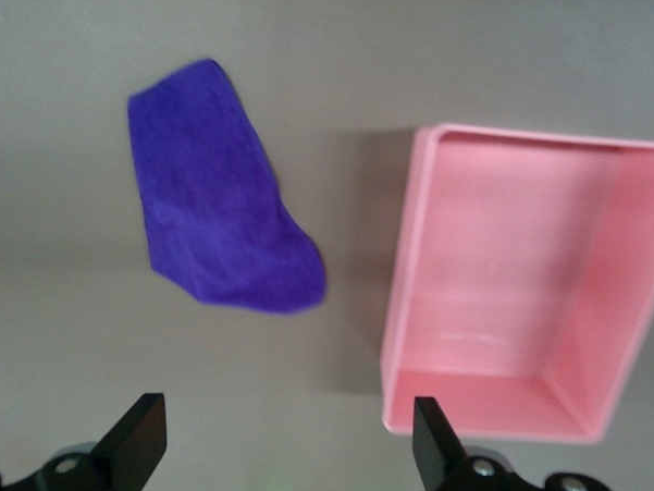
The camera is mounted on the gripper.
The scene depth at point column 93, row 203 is 456 mm.
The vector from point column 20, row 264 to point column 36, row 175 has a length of 112 mm.
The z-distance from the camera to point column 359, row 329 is 517 mm.
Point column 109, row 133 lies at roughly 430 mm from the camera.
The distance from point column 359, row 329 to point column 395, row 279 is 84 mm.
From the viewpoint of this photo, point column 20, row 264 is 479 mm away.
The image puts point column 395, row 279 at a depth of 478 mm.
